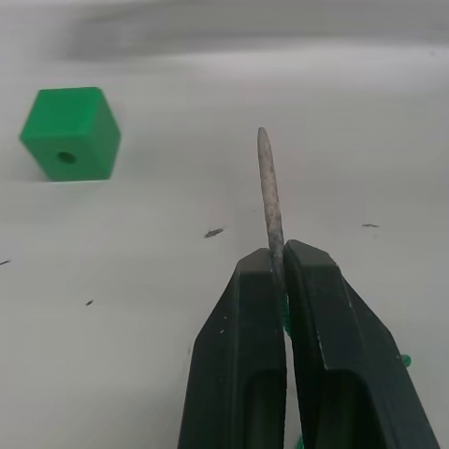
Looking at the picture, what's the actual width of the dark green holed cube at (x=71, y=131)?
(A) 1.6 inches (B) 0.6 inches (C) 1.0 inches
A
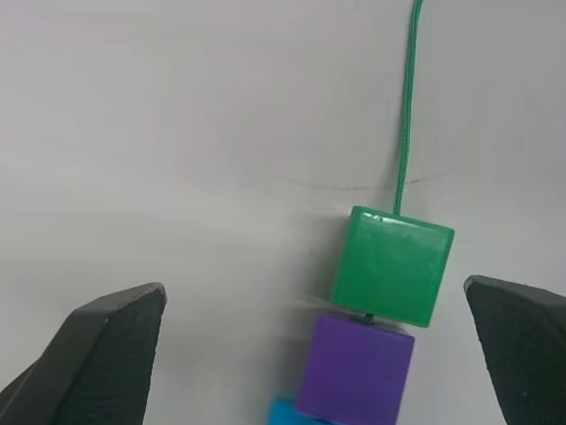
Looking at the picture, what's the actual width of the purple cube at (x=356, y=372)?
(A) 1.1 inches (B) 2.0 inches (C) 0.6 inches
A
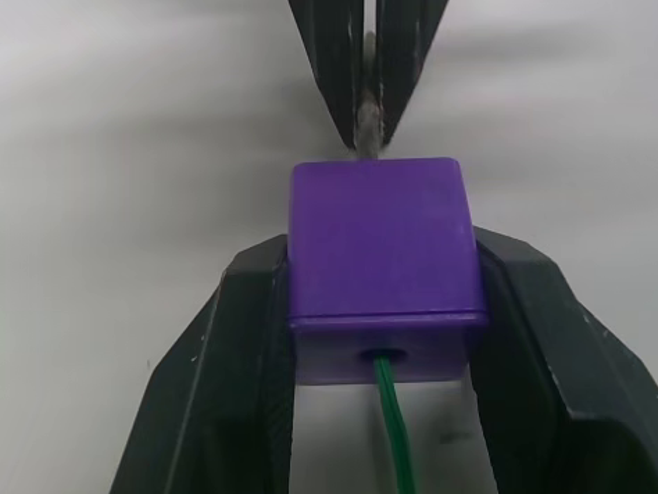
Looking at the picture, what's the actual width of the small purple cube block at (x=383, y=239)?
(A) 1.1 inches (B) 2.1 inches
A
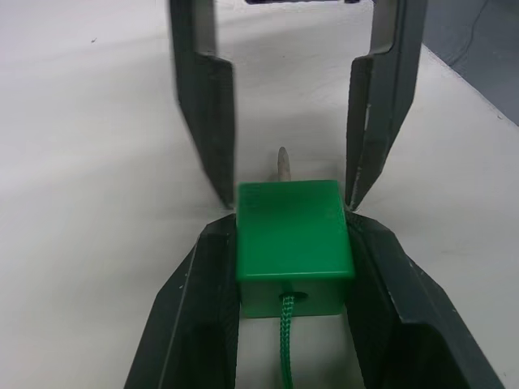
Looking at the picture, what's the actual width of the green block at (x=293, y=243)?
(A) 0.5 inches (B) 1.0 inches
B
